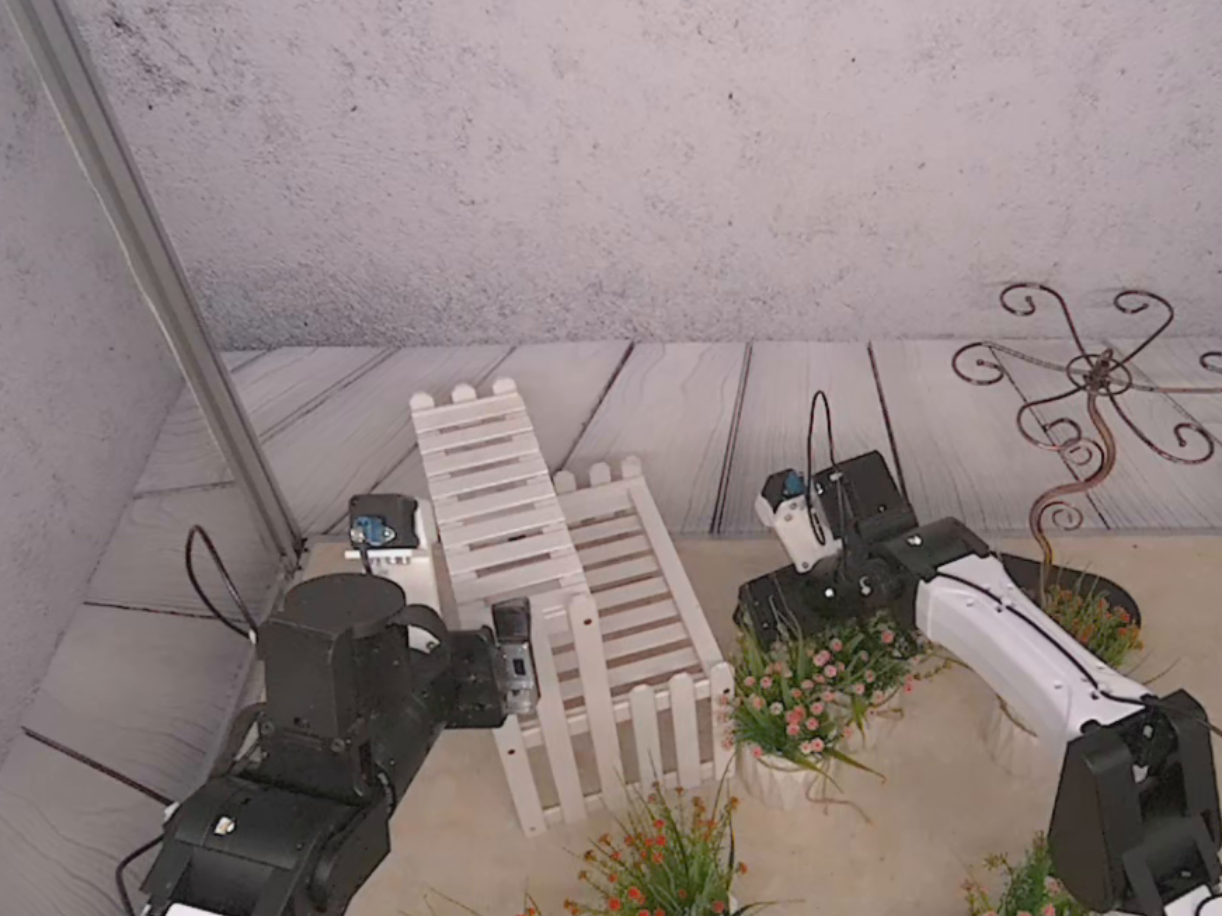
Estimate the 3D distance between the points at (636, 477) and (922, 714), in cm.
38.1
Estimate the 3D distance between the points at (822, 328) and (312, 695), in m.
0.73
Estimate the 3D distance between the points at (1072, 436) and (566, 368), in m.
0.52
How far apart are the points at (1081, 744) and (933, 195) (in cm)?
56.4
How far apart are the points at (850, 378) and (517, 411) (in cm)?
35.9
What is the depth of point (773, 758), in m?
0.94
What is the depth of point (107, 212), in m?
0.93
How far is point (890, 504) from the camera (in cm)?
84.0
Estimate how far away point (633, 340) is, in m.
1.07
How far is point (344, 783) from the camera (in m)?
0.50
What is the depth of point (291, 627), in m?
0.48
